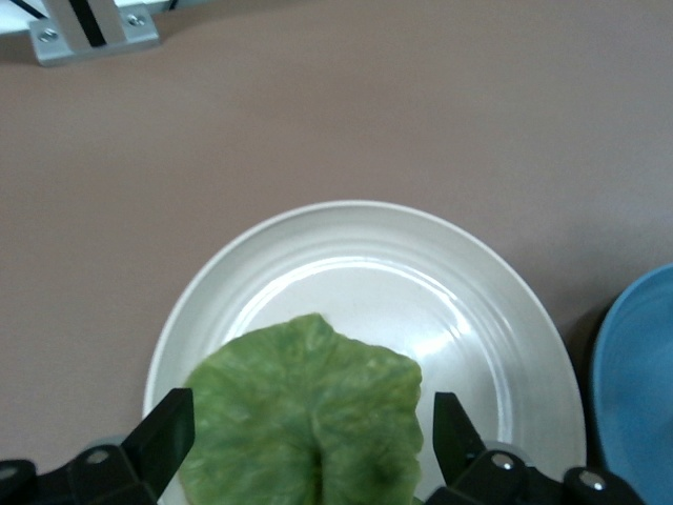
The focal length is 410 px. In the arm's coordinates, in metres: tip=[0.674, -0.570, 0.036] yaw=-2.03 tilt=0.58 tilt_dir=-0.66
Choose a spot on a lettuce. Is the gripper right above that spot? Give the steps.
Lettuce: at (304, 408)
Going straight down, the gripper lands at: (313, 412)
Offset right in the picture ≈ -0.003 m
Offset up in the picture ≈ 0.002 m
Picture right, in the arm's axes = (cos(yaw), sin(yaw)) = (cos(-2.03), sin(-2.03)) = (-0.443, -0.896)
Picture up, in the arm's axes = (-sin(yaw), cos(yaw)) = (0.896, -0.443)
Move = offset right × picture right + offset up × picture up = -0.003 × (-0.443, -0.896) + 0.002 × (0.896, -0.443) = (0.003, 0.002) m
New position = tip + move = (0.674, -0.570) + (0.003, 0.002) = (0.677, -0.568) m
Distance to move = √(0.003² + 0.002²) = 0.004 m
Lined up (within 0.02 m)? 0.004 < 0.02, so yes
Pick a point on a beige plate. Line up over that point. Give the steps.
Beige plate: at (368, 254)
Going straight down, the gripper lands at: (313, 412)
Offset right in the picture ≈ 0.031 m
Offset up in the picture ≈ 0.086 m
Picture right, in the arm's axes = (cos(yaw), sin(yaw)) = (cos(-2.03), sin(-2.03)) = (-0.443, -0.896)
Picture up, in the arm's axes = (-sin(yaw), cos(yaw)) = (0.896, -0.443)
Move = offset right × picture right + offset up × picture up = 0.031 × (-0.443, -0.896) + 0.086 × (0.896, -0.443) = (0.063, -0.066) m
New position = tip + move = (0.674, -0.570) + (0.063, -0.066) = (0.737, -0.636) m
Distance to move = √(0.063² + (-0.066)²) = 0.091 m
Lined up already (within 0.02 m)? 0.091 ≥ 0.02, so no
